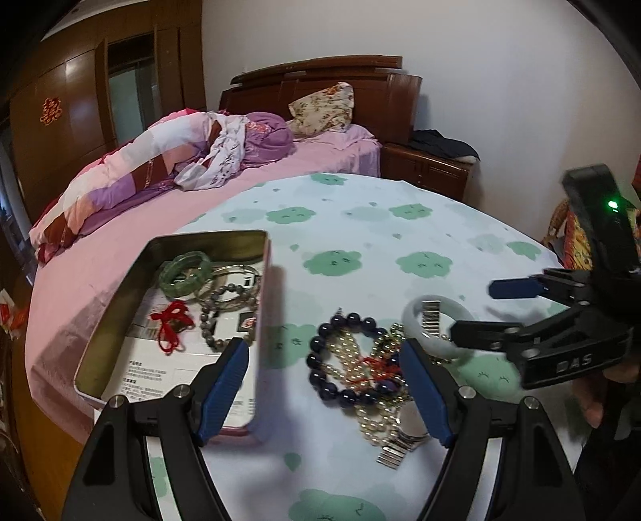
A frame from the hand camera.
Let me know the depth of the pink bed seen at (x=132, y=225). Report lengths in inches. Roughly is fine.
26
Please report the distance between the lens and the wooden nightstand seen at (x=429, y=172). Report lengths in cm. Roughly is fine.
115
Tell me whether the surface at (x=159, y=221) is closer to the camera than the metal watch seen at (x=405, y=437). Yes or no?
No
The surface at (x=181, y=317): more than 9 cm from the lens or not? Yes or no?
Yes
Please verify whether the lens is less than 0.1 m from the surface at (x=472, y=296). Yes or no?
No
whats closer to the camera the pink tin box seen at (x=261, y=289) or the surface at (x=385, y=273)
pink tin box seen at (x=261, y=289)
